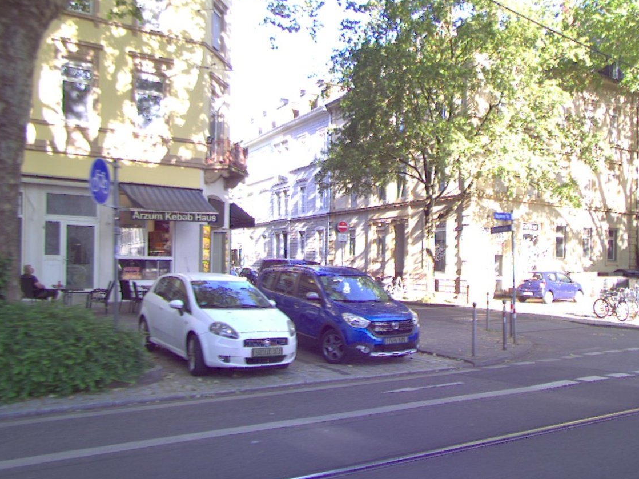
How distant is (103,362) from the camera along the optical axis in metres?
7.58

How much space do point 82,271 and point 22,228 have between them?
2.20m

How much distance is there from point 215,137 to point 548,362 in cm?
1683

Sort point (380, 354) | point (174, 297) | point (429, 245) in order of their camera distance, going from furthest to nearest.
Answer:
point (429, 245), point (380, 354), point (174, 297)

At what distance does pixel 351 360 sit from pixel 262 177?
4104cm

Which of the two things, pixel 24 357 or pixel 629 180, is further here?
pixel 629 180

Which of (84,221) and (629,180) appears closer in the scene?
(84,221)

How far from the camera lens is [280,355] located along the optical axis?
8.60 metres

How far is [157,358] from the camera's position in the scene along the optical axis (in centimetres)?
959

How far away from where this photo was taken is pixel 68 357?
7279 mm

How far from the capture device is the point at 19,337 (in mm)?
7318

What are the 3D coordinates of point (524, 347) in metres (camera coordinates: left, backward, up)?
(-4.32, -11.62, -2.20)

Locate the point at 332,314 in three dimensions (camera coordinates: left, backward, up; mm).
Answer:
(-227, -9885, -1284)

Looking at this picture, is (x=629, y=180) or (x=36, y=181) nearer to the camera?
(x=36, y=181)

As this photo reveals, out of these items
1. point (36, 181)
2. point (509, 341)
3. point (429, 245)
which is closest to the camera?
point (509, 341)

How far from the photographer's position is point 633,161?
35.1 m

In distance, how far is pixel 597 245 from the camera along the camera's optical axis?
3322 cm

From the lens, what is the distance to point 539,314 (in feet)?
59.8

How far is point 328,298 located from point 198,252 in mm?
11697

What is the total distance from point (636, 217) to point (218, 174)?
27089 mm

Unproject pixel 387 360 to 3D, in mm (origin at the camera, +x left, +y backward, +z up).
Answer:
(-1205, -9803, -2058)

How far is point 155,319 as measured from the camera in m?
9.98

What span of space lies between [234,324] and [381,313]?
108 inches
